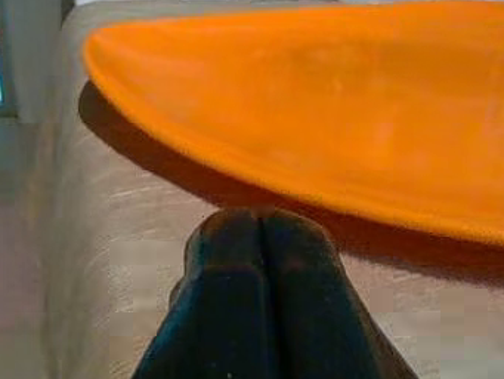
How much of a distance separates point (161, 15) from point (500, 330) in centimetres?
26.2

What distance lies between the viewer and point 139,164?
0.573 feet

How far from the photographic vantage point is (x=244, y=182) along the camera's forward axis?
165 mm

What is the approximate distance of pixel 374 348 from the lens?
66 millimetres

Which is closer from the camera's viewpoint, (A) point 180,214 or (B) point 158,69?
(A) point 180,214

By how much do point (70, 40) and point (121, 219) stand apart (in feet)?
0.59

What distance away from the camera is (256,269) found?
0.07 m

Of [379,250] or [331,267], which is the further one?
[379,250]

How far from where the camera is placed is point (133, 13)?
32.5cm

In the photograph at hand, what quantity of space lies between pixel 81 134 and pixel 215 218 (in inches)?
4.90

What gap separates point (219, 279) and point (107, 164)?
114 mm

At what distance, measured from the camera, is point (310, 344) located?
6.3cm

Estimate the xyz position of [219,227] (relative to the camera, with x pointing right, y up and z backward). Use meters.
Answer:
(-0.005, -0.006, -0.088)

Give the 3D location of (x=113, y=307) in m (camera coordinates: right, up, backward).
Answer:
(-0.028, -0.023, -0.117)

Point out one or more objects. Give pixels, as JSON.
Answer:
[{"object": "plate", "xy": [427, 106]}]

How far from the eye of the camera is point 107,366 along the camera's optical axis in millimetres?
106

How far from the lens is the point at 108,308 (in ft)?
0.39

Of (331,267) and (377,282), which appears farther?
(377,282)
